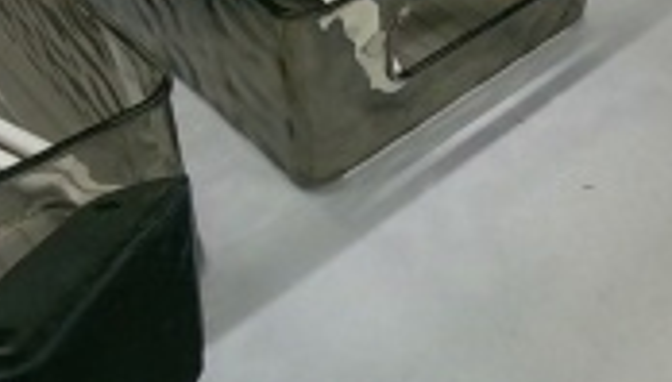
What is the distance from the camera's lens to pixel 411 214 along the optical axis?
0.281m

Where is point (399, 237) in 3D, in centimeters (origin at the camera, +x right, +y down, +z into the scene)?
(2.1, 1.5, 27.5)

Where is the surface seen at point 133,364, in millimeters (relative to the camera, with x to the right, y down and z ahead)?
(-19, 16, 82)

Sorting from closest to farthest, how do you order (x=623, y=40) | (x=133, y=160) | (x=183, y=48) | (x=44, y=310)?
(x=44, y=310) → (x=133, y=160) → (x=183, y=48) → (x=623, y=40)

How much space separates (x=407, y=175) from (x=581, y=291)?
0.072 metres

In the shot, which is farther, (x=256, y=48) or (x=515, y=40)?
(x=515, y=40)

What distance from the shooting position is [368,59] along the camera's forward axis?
258 millimetres

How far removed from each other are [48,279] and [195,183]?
21.7 centimetres

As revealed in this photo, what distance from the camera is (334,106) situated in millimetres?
262

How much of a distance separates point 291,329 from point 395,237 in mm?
46

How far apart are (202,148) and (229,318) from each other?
0.231ft

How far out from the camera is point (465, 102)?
1.026 ft

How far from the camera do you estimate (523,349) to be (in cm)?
24.7

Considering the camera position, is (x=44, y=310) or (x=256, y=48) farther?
(x=256, y=48)

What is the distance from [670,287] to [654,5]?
14.6 cm

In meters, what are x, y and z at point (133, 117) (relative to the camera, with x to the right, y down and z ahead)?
(-0.048, -0.018, 0.207)

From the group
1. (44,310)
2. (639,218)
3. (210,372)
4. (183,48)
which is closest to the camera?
(44,310)

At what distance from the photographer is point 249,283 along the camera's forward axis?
0.876ft

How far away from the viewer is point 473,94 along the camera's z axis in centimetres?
31.6

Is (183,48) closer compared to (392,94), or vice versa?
(392,94)

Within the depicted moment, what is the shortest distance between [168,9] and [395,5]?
0.296 feet

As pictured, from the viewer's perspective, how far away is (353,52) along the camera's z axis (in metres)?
0.251

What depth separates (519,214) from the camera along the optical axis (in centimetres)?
27.9
